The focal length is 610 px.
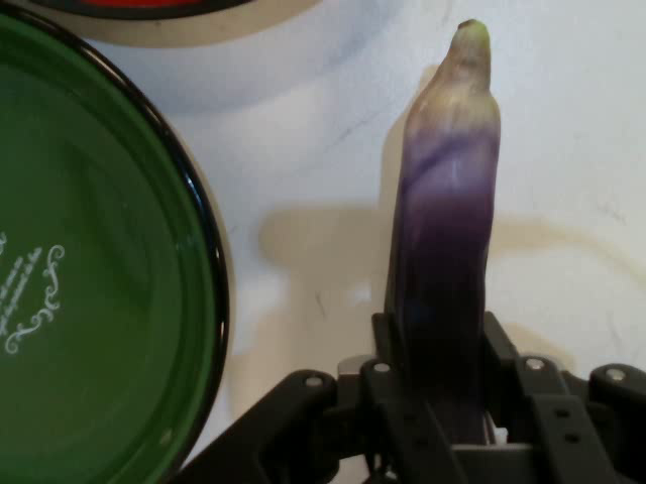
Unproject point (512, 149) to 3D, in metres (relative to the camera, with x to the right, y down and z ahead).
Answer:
(0.072, -0.035, 0.234)

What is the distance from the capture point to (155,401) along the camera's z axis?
250 millimetres

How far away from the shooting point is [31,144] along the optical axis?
0.807 ft

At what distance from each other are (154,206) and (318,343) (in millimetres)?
86

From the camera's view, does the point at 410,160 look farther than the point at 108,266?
No

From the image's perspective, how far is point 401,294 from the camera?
0.544ft

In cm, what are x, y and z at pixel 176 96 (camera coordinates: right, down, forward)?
(-5.8, -5.8, 24.3)

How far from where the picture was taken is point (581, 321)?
24.0cm

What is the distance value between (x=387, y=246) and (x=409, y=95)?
0.059 metres

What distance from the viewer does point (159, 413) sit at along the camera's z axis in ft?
0.816

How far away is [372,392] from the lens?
123 millimetres

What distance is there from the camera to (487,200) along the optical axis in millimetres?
158

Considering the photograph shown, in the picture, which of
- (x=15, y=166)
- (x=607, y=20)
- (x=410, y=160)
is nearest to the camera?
(x=410, y=160)

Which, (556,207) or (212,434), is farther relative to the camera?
(212,434)

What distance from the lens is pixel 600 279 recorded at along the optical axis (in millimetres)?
237

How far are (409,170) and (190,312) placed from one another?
11.5 centimetres

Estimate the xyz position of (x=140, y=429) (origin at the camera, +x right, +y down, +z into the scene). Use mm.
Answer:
(-75, 77, 252)

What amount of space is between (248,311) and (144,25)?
121 millimetres

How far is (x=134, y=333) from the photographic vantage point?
25.2 centimetres

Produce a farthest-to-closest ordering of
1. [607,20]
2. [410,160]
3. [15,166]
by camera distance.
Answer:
[15,166]
[607,20]
[410,160]

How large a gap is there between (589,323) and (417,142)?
0.126 meters

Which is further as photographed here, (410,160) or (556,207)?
(556,207)

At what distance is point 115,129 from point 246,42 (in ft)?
0.197
